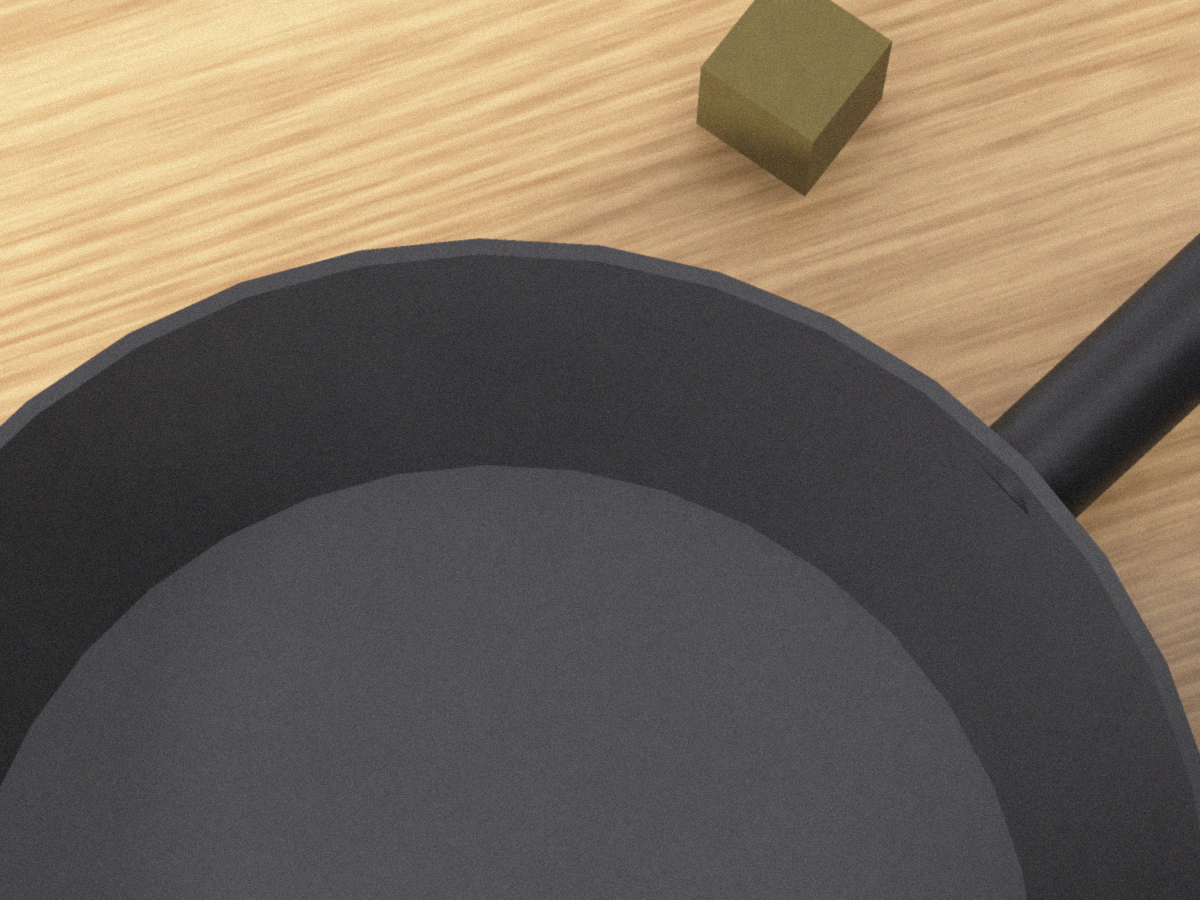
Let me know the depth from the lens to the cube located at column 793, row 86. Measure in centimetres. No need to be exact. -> 73 cm
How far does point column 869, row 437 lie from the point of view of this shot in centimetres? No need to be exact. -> 70 cm
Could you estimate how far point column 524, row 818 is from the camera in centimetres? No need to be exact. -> 71 cm
